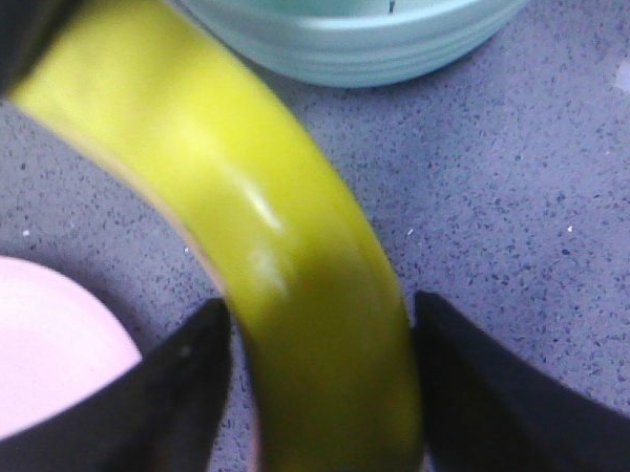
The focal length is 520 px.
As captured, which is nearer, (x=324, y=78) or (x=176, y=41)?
(x=176, y=41)

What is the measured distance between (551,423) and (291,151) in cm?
5.7

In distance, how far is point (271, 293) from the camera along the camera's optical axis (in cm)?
9.1

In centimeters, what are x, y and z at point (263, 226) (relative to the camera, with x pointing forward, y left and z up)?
(8.9, 0.9, 0.2)

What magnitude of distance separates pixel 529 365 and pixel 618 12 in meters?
0.252

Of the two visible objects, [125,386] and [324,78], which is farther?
[324,78]

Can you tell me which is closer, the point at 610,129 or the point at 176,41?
the point at 176,41

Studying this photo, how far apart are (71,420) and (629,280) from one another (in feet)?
0.738

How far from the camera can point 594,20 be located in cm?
25.9

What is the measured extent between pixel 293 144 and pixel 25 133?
23.7cm

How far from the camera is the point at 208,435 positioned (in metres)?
0.102

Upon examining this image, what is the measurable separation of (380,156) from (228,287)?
0.555 ft

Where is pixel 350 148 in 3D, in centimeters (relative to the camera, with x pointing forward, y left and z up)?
(25.2, -1.7, 4.3)

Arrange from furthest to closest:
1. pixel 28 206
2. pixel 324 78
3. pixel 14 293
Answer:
1. pixel 28 206
2. pixel 14 293
3. pixel 324 78

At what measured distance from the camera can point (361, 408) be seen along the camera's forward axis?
9.3cm

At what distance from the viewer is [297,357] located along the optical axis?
0.302 feet

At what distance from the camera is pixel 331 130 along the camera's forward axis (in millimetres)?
256

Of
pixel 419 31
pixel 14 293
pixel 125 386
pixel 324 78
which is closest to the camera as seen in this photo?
pixel 125 386

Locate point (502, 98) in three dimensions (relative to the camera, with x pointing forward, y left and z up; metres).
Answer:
(0.252, -0.092, 0.068)

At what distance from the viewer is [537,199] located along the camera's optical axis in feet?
0.773

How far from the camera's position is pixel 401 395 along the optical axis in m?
0.096

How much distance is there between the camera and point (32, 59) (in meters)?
0.095

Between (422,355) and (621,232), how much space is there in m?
0.165
